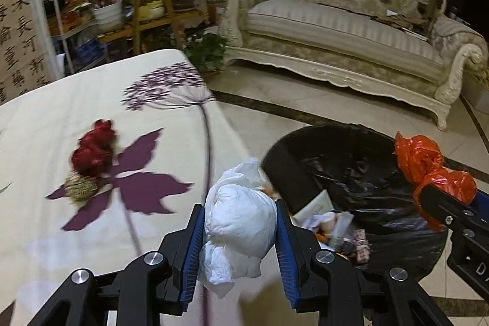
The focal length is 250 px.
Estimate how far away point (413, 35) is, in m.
1.119
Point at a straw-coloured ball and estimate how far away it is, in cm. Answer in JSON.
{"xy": [81, 187], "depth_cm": 17.4}
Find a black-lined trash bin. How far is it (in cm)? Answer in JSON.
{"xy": [321, 157], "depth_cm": 39.9}
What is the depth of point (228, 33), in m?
1.510
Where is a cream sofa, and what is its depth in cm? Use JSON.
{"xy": [349, 31], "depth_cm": 119.6}
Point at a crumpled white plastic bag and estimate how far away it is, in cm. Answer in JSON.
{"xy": [239, 222], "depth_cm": 9.0}
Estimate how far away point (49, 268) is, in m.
0.131
